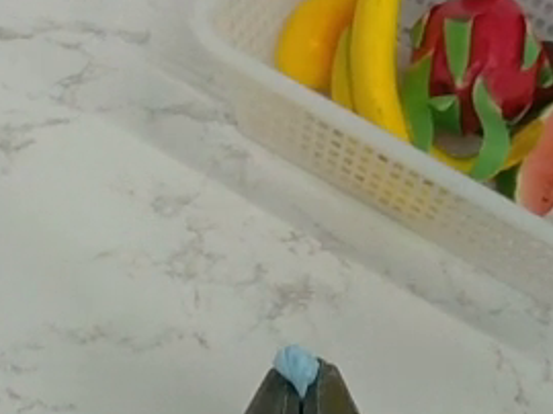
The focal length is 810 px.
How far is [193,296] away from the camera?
508 millimetres

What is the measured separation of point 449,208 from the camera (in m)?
0.496

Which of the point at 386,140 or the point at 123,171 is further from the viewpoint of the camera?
the point at 123,171

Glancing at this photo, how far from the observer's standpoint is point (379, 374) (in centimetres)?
49.7

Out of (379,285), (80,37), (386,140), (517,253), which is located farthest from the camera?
(80,37)

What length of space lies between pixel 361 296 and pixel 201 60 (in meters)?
0.221

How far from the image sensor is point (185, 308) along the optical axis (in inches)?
19.79

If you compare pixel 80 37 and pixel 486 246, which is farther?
pixel 80 37

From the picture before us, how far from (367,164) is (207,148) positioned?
12.3 cm

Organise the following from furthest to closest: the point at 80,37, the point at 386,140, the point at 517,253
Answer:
the point at 80,37 → the point at 517,253 → the point at 386,140

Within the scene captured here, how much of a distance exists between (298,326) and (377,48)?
0.601 ft

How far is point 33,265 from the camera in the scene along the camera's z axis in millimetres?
504

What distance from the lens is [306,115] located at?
501 mm

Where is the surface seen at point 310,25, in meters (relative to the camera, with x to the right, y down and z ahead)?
(0.024, -0.124, 0.569)

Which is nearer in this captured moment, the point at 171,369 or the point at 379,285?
the point at 171,369

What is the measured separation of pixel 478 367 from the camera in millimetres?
509

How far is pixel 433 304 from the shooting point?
531mm

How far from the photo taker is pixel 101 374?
0.471 meters

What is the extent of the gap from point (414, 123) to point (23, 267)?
26.1cm

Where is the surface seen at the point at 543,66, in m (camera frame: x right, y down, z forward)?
(0.192, -0.100, 0.579)

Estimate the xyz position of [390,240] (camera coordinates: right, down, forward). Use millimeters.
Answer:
(79, 24, 553)

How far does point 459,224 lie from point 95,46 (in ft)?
0.977
